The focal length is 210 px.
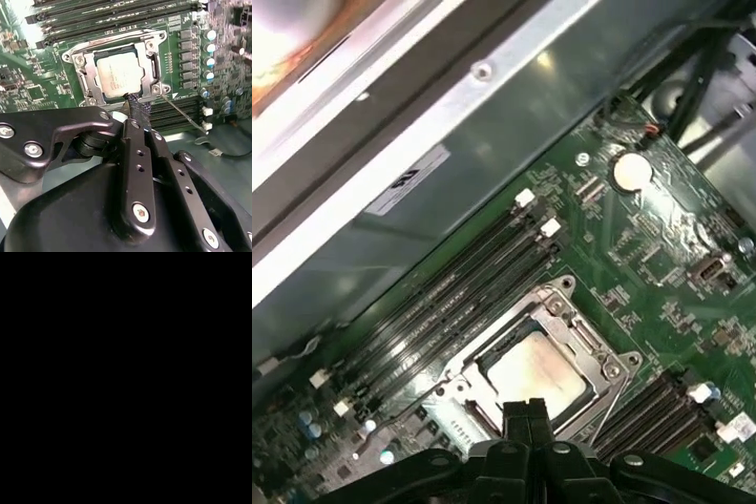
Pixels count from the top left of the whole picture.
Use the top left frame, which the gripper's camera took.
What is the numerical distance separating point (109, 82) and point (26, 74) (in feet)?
0.282

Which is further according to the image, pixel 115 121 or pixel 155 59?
pixel 155 59

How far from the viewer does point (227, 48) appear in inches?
8.27

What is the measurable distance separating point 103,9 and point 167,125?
5.68 inches

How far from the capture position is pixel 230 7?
0.190 m

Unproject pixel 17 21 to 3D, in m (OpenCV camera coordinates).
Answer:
(-0.097, -0.094, 0.181)

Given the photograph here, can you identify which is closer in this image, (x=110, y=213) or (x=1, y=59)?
(x=110, y=213)

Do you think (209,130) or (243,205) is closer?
(243,205)

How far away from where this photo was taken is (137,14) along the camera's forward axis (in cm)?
18.5

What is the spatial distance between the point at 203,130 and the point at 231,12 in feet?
0.399

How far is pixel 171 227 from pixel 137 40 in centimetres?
17.1

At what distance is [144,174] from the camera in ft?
0.263

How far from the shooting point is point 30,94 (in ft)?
0.722

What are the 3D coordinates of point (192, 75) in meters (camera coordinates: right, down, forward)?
(0.070, -0.053, 0.221)

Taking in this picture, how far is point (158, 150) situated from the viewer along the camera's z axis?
0.360 ft

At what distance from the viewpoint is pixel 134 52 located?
19.9cm

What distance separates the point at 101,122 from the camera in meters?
0.109
